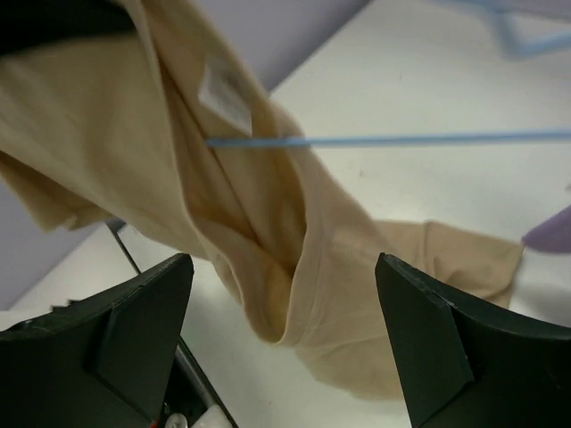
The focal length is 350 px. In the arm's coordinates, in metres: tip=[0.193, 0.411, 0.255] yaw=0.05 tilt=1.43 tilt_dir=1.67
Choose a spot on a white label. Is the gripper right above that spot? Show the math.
White label: at (219, 95)
Where the gripper would land: (358, 348)
Error right in the image ≈ -0.018 m
Error up in the image ≈ 0.069 m
Image right, in the arm's axes = (cos(yaw), sin(yaw)) = (cos(0.05), sin(0.05)) = (0.999, 0.050)
Image up, in the arm's axes = (-sin(yaw), cos(yaw)) = (-0.050, 0.999)
Move = error right · image right + error up · image up = -0.018 · (0.999, 0.050) + 0.069 · (-0.050, 0.999) = (-0.021, 0.068) m
New position = tip + move = (0.193, 0.411) + (-0.021, 0.068) = (0.172, 0.479) m
Length of the move = √((-0.021)² + 0.068²) = 0.071 m
Lined up (within 0.02 m)? 0.071 ≥ 0.02, so no
